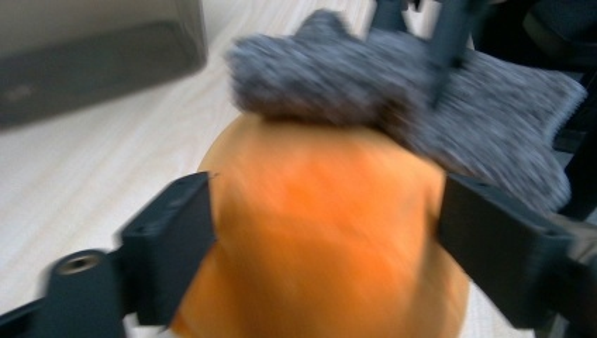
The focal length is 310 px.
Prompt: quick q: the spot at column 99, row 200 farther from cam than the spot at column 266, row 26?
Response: No

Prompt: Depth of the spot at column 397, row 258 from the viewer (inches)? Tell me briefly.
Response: Looks like 3.3 inches.

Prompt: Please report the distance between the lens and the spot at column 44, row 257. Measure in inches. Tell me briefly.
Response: Close to 7.1 inches.

